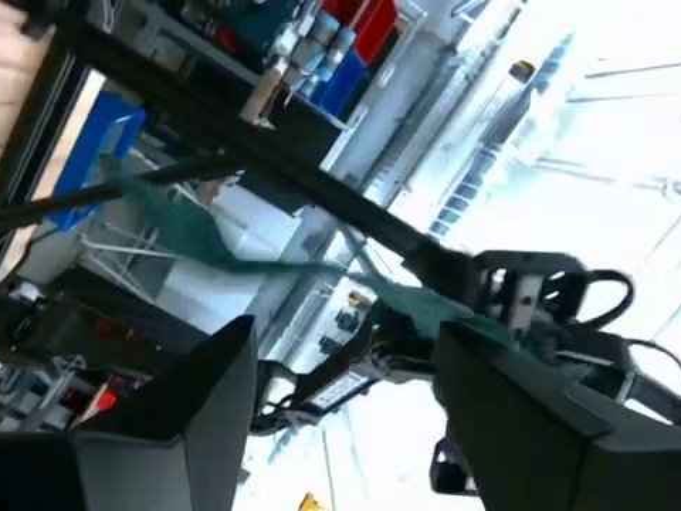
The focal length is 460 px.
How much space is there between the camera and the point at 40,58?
441 millimetres

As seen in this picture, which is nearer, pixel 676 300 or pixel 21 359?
pixel 21 359

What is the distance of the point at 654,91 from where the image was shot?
2.997m

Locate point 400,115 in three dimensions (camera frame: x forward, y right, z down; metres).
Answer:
(4.861, 0.619, -1.463)

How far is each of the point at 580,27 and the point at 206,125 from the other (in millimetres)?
3955

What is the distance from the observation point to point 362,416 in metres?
4.144

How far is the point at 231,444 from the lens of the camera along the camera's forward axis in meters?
0.080

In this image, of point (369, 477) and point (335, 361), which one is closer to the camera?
point (335, 361)

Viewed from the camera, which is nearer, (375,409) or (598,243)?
(598,243)

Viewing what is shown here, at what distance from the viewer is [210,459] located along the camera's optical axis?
6.7cm

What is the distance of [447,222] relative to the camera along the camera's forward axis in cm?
390.8

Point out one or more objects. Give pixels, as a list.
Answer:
- loose green strip [190, 233]

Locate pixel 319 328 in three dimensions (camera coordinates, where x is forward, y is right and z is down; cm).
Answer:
(485.4, -23.0, 77.5)

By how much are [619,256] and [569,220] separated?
20.35 inches

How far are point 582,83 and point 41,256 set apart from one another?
14.296 feet

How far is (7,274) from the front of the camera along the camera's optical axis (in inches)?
24.31

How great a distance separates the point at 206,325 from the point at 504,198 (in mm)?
3218

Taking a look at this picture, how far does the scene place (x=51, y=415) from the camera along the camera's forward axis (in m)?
3.449
